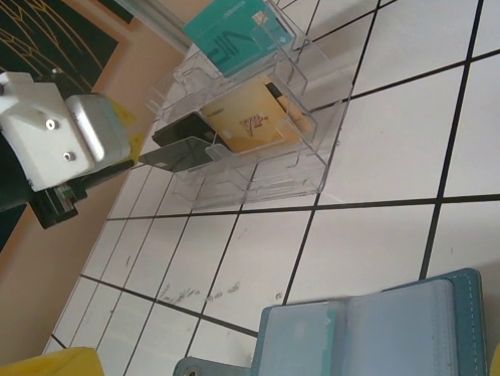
Jaw opening for the teal card, in m? Tell me briefly.
My estimate is 0.052 metres.
